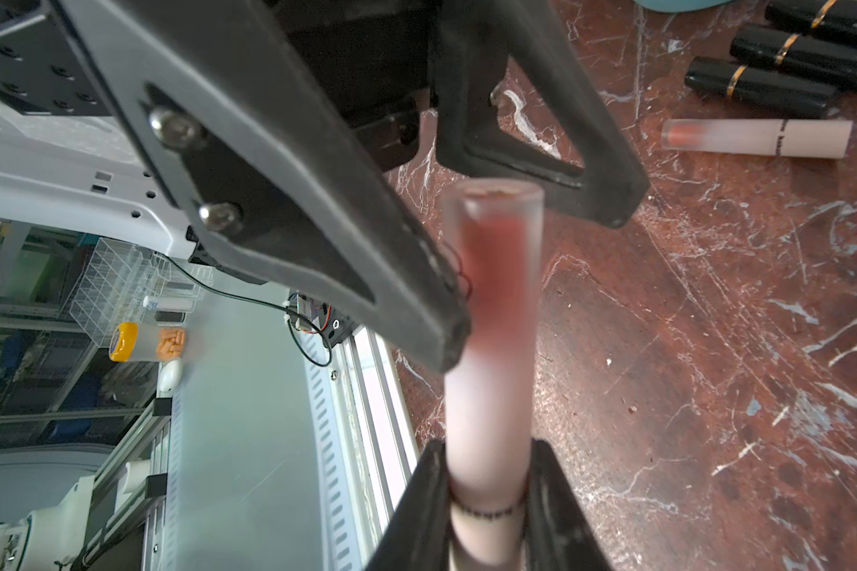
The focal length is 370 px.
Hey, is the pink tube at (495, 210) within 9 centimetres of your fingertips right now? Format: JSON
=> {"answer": true}
